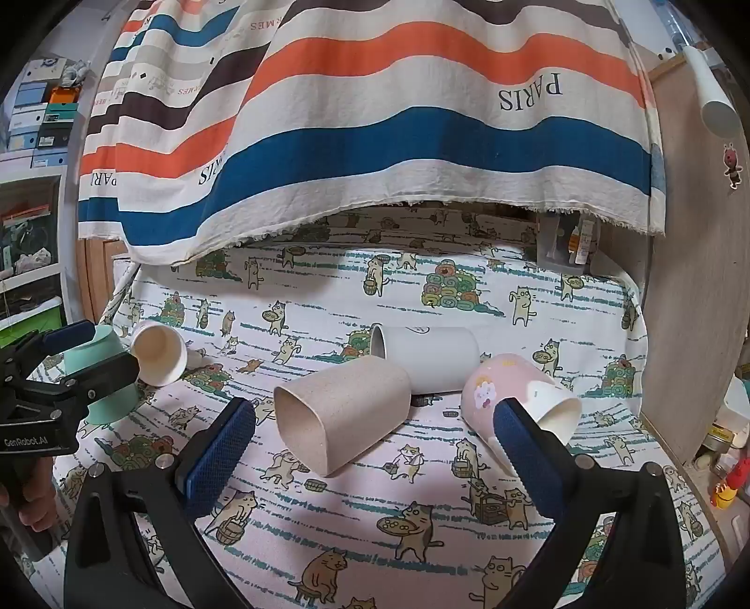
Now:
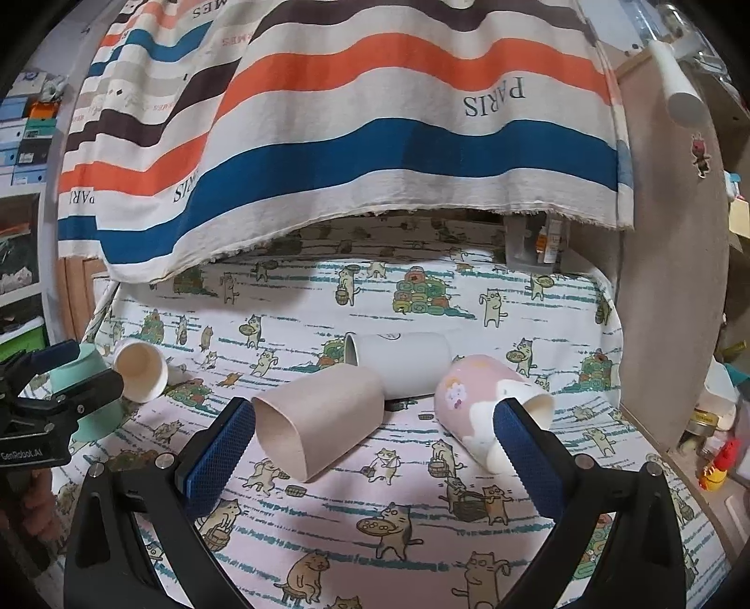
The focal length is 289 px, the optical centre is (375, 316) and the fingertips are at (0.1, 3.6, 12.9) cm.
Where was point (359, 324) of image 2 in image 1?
[387, 316]
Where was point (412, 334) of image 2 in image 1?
[440, 329]
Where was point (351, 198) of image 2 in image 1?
[385, 187]
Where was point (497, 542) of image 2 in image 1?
[516, 547]
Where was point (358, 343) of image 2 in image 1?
[386, 335]
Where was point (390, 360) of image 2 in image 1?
[417, 353]
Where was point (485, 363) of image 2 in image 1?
[515, 362]
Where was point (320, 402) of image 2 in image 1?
[344, 394]
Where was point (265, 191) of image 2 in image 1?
[295, 176]
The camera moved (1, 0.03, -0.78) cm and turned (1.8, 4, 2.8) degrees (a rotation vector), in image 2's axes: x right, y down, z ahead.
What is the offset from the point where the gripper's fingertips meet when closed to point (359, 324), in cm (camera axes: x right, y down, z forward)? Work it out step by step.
In image 1: (387, 316)
Lens distortion: small
Corrected for the turn = (387, 316) rotated by (-1.8, -4, -2.8) degrees = (367, 325)
Disparity in x = 367 − 359 = 8 px, too small to triangulate
Estimated depth ≈ 39.2 cm
Right of the camera = (x − centre x) × depth ÷ focal length = (359 − 375) × 39.2 ÷ 289 = -2.2 cm
Down from the camera = (y − centre y) × depth ÷ focal length = (324 − 316) × 39.2 ÷ 289 = 1.1 cm
Offset = (right, down, depth) − fingertips = (-2.2, 1.1, 39.2) − (0.1, 3.6, 12.9) = (-2.3, -2.5, 26.3) cm
Between the fingers? no
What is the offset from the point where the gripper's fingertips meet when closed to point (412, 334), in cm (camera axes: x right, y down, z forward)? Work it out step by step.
In image 1: (440, 329)
Lens distortion: small
Corrected for the turn = (440, 329) rotated by (-1.8, -4, -2.8) degrees = (420, 335)
Disparity in x = 420 − 412 = 8 px, too small to triangulate
Estimated depth ≈ 32.9 cm
Right of the camera = (x − centre x) × depth ÷ focal length = (412 − 375) × 32.9 ÷ 289 = 4.2 cm
Down from the camera = (y − centre y) × depth ÷ focal length = (334 − 316) × 32.9 ÷ 289 = 2.0 cm
Offset = (right, down, depth) − fingertips = (4.2, 2.0, 32.9) − (0.1, 3.6, 12.9) = (4.1, -1.6, 20.0) cm
Between the fingers? no
